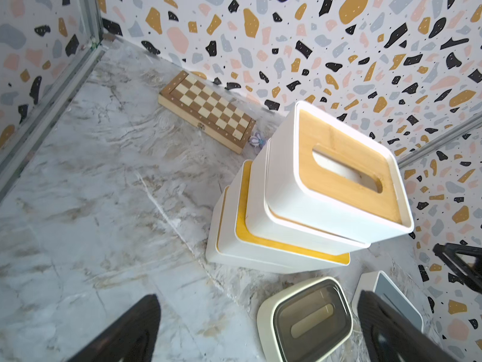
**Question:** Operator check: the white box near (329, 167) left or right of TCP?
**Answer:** right

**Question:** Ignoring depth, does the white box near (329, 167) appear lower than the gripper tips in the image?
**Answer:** no

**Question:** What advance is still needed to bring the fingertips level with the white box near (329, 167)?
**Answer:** 16.4 centimetres

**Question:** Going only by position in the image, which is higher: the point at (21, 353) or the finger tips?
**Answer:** the finger tips

